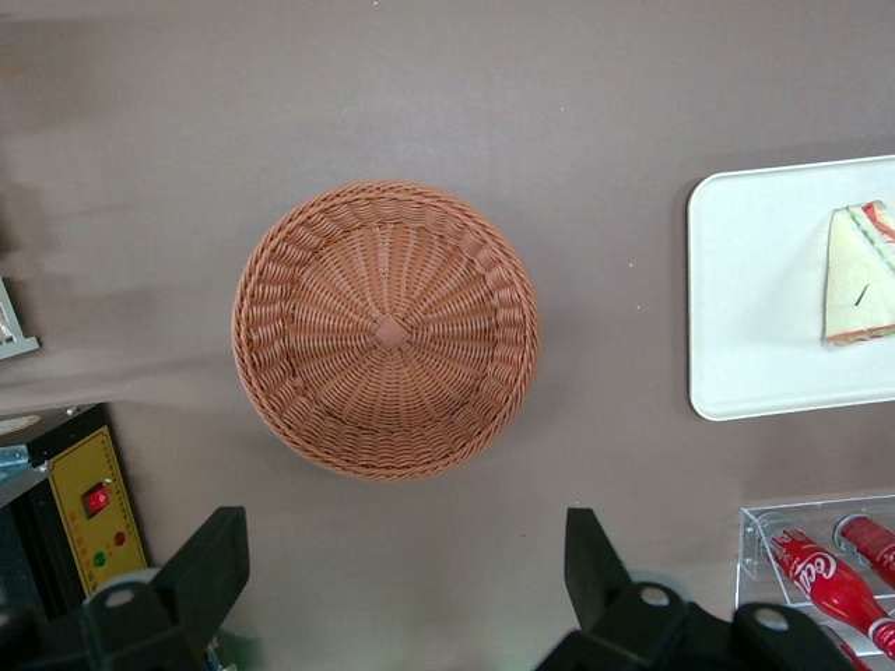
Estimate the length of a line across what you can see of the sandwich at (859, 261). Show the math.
Real size ≈ 14.6 cm
Endpoints: (859, 204), (859, 341)
Apparent size = 341 − 204 = 137 px
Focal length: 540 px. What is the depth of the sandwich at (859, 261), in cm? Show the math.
Depth = focal length × real size ÷ apparent size = 540 × 14.6 ÷ 137 = 57.5 cm
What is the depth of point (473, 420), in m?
0.558
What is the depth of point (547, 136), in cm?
53.5
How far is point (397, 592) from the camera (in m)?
0.640
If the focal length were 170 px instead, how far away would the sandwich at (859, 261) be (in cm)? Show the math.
Depth = focal length × real size ÷ apparent size = 170 × 14.6 ÷ 137 = 18.1 cm
